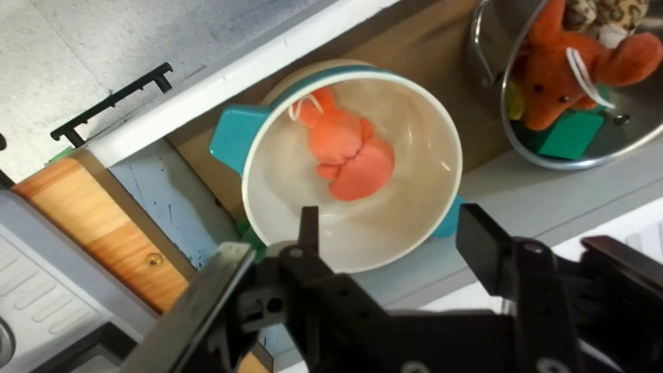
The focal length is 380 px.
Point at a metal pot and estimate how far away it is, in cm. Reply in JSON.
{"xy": [505, 17], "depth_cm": 19.9}
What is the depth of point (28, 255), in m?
0.16
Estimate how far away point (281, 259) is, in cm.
11.4
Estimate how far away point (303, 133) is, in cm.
22.2
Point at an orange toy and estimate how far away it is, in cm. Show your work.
Position in the image: (355, 158)
Edges: (316, 160), (371, 123)
Span in pixels = sqrt((371 - 316)^2 + (160 - 123)^2) = 66 px
Real span: about 3.9 cm
Distance from the camera = focal length * real span / span in pixels = 380 * 3.9 / 66 = 22.5 cm
